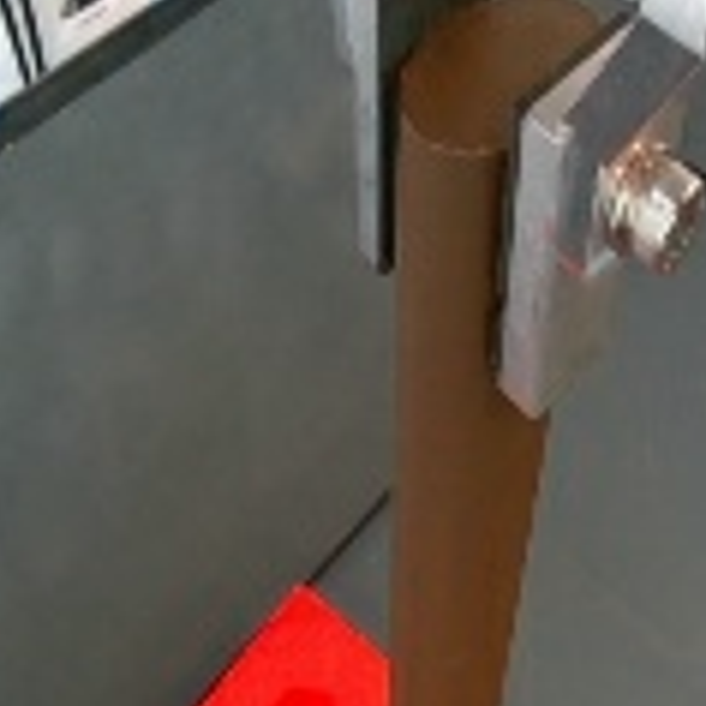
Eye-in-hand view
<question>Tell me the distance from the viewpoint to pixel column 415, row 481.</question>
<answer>17.3 centimetres from the camera.</answer>
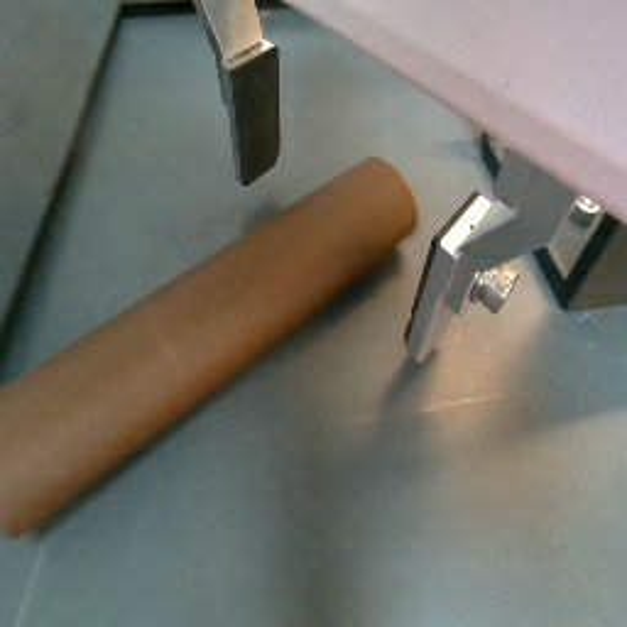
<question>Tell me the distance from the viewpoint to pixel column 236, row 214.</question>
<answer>17.3 centimetres from the camera.</answer>
